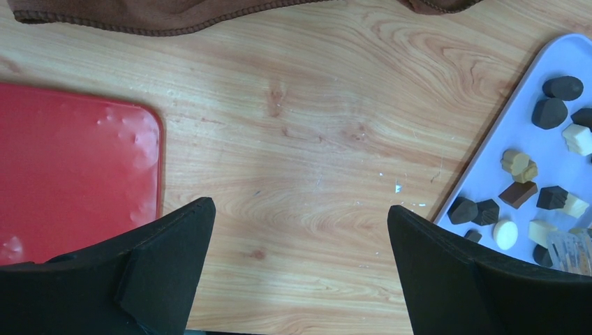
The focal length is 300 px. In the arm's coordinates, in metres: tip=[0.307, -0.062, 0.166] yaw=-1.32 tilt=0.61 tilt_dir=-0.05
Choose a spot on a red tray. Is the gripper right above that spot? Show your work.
Red tray: at (81, 143)
Going straight down, the gripper lands at: (271, 143)
Offset right in the picture ≈ -0.169 m
Offset up in the picture ≈ 0.005 m
Picture right, in the arm's axes = (cos(yaw), sin(yaw)) = (cos(-1.32), sin(-1.32)) = (0.248, -0.969)
Picture up, in the arm's axes = (-sin(yaw), cos(yaw)) = (0.969, 0.248)
Move = offset right × picture right + offset up × picture up = -0.169 × (0.248, -0.969) + 0.005 × (0.969, 0.248) = (-0.037, 0.165) m
Target = tip + move = (0.307, -0.062) + (-0.037, 0.165) = (0.270, 0.103) m
Distance to move = √((-0.037)² + 0.165²) = 0.169 m
Lined up (within 0.02 m)? 0.169 ≥ 0.02, so no
